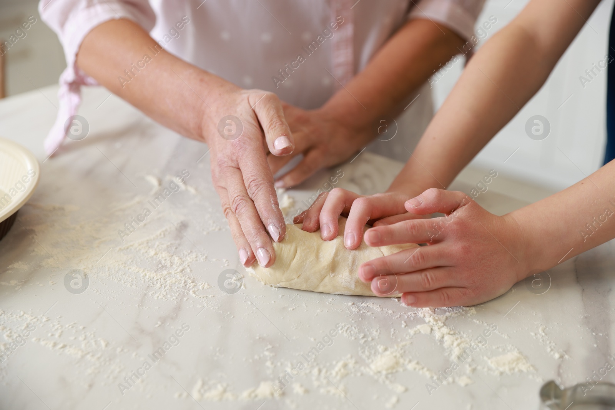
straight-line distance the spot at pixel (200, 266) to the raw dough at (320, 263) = 13 centimeters
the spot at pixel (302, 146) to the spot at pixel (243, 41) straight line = 17 centimeters
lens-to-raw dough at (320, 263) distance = 61 centimeters
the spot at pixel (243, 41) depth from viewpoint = 84 centimeters
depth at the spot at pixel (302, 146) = 78 centimeters
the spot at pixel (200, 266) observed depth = 65 centimeters
